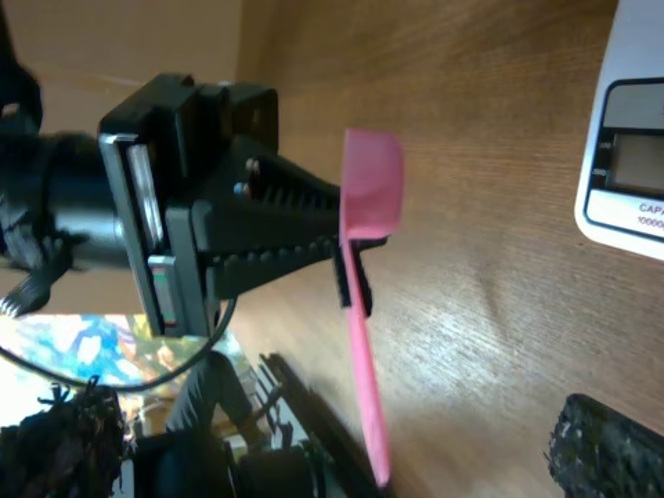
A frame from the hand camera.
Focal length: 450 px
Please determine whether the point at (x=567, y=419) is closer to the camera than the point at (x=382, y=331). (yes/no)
Yes
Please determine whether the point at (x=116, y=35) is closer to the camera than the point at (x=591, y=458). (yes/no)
No
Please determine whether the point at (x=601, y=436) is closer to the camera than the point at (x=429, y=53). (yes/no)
Yes
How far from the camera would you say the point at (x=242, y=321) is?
72.1 cm
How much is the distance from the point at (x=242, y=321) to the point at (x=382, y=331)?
41.5 cm
